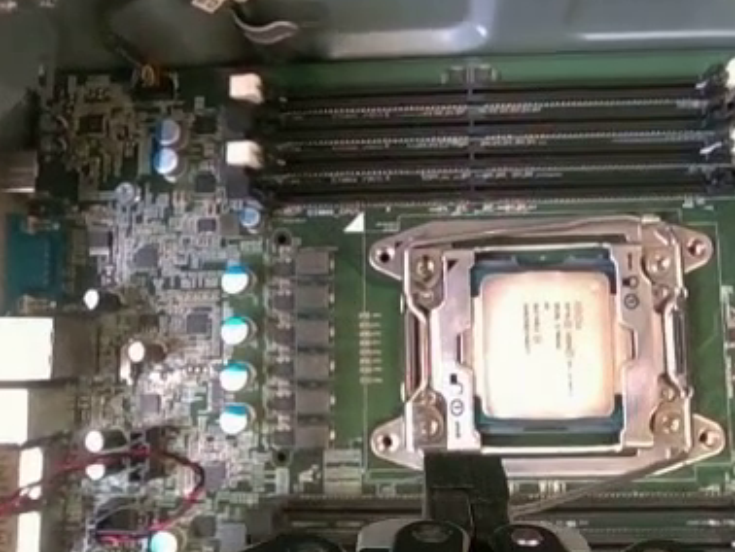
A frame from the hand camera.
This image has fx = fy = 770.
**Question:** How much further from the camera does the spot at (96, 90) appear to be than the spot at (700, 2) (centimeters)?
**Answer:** Approximately 5 cm.

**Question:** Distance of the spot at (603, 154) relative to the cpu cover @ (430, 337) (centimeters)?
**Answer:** Approximately 8 cm.

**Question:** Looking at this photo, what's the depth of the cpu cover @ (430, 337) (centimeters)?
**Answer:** Approximately 23 cm.

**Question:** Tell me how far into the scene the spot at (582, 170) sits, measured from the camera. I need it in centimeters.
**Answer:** Approximately 23 cm.

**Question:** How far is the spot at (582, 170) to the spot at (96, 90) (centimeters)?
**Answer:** Approximately 16 cm.

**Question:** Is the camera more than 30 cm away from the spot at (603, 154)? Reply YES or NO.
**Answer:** NO.

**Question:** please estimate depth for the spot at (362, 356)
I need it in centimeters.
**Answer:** Approximately 23 cm.

